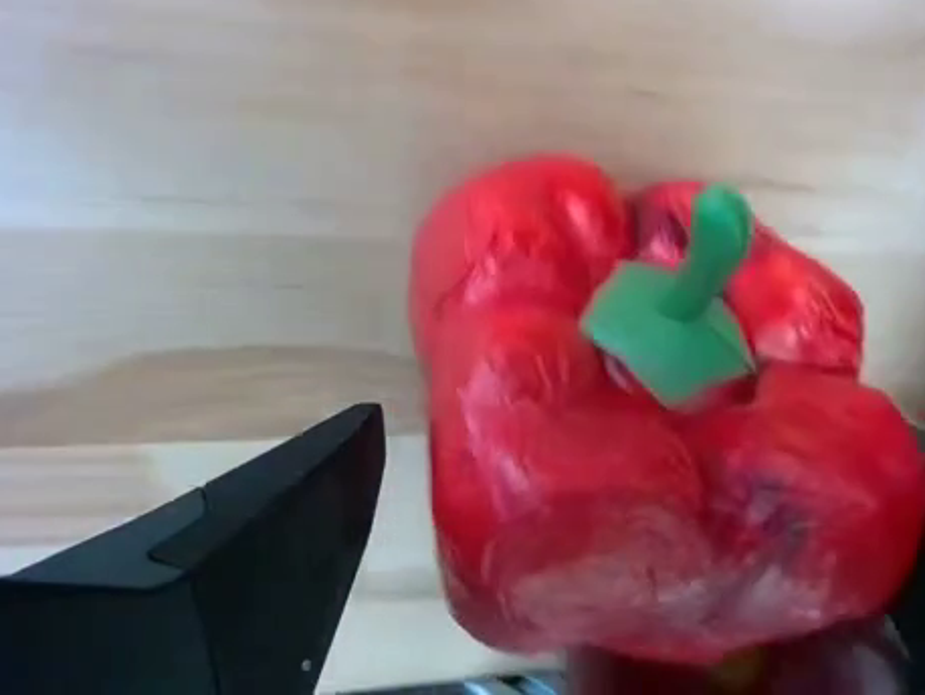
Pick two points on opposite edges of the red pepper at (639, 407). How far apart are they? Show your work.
Real size ≈ 5.1 cm
Edges: (432, 431), (859, 382)
Size in pixels = sqrt((859 - 432)^2 + (431 - 382)^2) = 430 px
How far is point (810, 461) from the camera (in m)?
0.07
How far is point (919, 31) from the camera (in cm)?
10.9
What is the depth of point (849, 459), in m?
0.07
